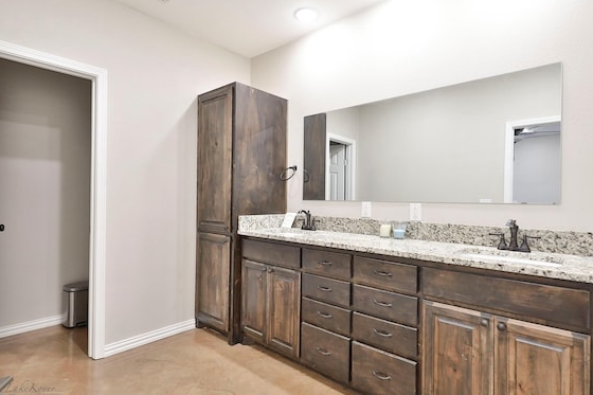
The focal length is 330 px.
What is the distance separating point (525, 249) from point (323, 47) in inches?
91.2

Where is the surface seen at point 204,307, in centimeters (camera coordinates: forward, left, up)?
(313, 85, -103)

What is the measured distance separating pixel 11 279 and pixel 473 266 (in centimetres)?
377

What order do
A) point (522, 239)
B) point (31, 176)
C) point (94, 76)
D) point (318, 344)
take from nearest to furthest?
point (522, 239), point (318, 344), point (94, 76), point (31, 176)

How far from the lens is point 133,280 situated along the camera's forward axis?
9.34 ft

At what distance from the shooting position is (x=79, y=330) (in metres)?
3.17

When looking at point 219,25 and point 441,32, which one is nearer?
point 441,32

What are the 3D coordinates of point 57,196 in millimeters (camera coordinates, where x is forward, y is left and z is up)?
(3360, 2346, 10)

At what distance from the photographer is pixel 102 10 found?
2.67m

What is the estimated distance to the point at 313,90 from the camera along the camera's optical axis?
10.2 ft

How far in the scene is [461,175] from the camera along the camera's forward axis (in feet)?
7.22

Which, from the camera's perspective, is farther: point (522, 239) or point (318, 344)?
point (318, 344)

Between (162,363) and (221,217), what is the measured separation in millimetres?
1204

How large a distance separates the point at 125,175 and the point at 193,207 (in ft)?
2.22

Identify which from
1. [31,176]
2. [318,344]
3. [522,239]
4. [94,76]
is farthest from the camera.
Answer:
[31,176]

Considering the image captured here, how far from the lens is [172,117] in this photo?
3.09 metres

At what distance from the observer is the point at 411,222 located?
7.85 ft

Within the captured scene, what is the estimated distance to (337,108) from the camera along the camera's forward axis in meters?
2.93

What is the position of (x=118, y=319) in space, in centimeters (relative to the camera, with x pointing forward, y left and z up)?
(274, 144, -99)

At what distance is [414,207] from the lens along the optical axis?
2.39m

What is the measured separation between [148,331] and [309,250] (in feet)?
5.60

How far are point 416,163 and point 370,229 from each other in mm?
627

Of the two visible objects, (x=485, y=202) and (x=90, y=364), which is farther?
(x=90, y=364)
